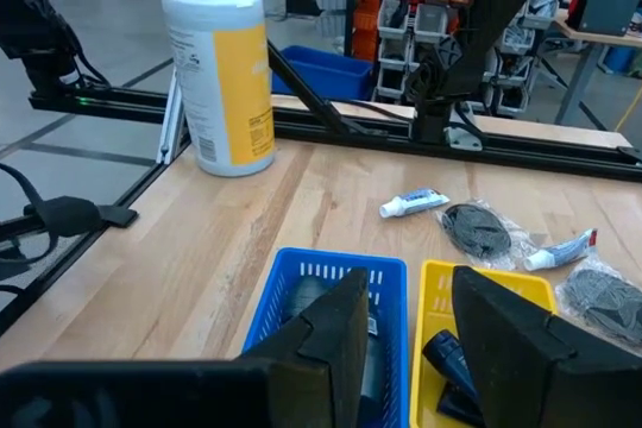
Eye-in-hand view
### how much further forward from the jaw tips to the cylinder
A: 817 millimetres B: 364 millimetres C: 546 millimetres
B

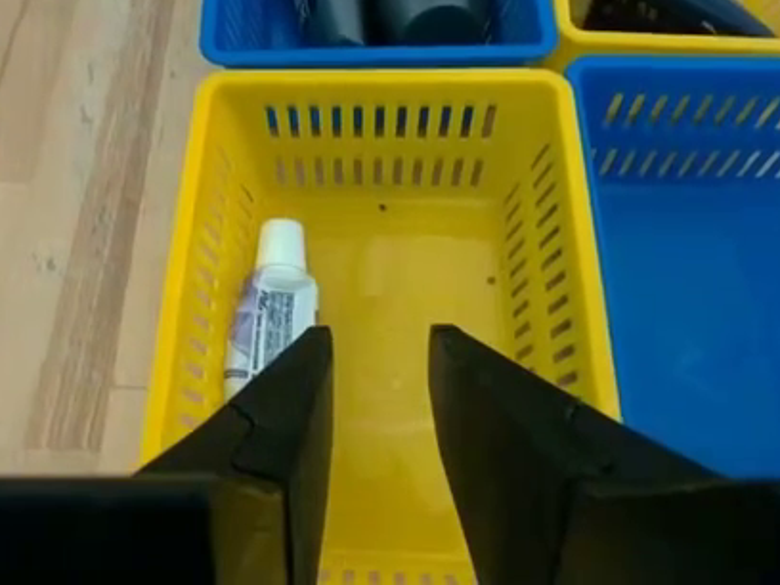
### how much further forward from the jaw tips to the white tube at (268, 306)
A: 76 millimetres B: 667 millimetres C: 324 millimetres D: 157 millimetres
A

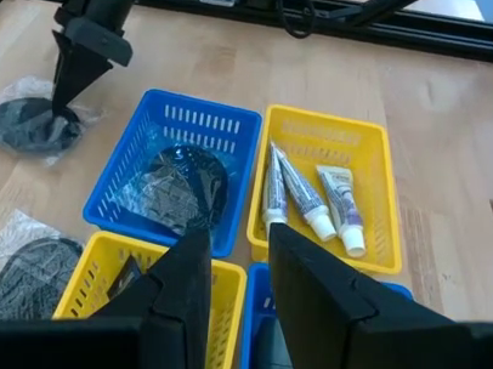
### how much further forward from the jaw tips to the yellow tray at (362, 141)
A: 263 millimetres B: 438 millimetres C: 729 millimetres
A

